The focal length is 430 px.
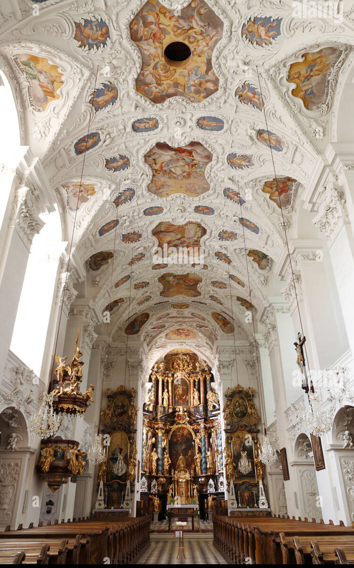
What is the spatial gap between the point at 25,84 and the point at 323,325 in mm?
9481

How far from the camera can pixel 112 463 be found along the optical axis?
20044mm

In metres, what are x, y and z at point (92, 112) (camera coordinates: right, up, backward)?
(-2.03, 4.15, -10.34)

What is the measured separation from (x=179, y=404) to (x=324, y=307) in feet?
71.2

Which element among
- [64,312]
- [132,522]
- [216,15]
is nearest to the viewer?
[216,15]

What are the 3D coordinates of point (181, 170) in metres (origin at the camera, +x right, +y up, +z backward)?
(0.13, 3.53, -13.31)

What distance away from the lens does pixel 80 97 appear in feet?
32.5

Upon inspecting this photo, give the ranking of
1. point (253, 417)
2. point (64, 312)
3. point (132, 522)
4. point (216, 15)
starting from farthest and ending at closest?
1. point (253, 417)
2. point (64, 312)
3. point (132, 522)
4. point (216, 15)

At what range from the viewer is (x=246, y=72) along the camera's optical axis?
31.4 ft

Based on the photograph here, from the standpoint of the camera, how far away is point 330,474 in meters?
10.3

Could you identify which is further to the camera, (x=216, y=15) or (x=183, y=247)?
(x=183, y=247)

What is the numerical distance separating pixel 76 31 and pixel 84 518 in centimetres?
1555

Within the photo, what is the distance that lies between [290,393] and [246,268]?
5112 millimetres

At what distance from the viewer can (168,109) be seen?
35.9 ft

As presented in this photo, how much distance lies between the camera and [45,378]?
1170cm

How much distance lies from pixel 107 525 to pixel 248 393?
12.9m

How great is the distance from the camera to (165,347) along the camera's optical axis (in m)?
29.3

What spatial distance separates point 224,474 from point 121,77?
18.1 m

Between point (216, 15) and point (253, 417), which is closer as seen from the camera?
point (216, 15)

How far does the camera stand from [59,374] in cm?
1070

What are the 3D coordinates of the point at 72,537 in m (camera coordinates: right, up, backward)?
(-1.54, -3.74, -6.40)

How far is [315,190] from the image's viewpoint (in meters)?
10.2

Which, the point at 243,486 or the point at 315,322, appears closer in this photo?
the point at 315,322
